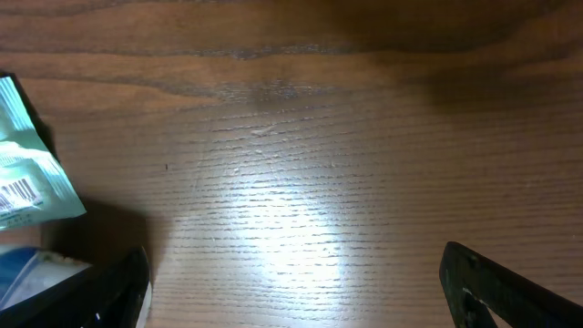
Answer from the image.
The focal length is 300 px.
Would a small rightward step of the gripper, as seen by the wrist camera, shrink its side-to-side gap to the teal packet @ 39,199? No.
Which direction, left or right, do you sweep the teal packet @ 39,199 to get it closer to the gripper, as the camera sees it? Right.
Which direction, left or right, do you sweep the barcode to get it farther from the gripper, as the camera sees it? Left.
